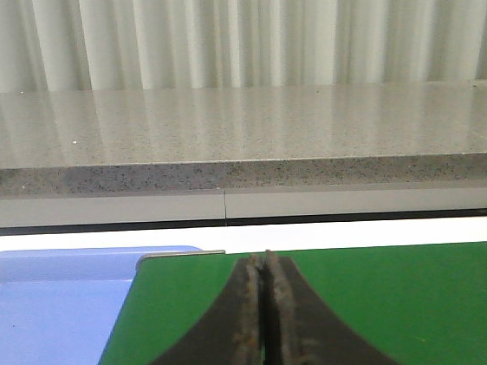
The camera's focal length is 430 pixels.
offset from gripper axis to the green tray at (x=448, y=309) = right: 5.3 in; down: 4.4 in
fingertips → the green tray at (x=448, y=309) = 9.2 in
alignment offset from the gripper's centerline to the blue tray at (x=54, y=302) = left: 7.5 in; down: 6.7 in
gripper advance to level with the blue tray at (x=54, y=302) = 9.8 in
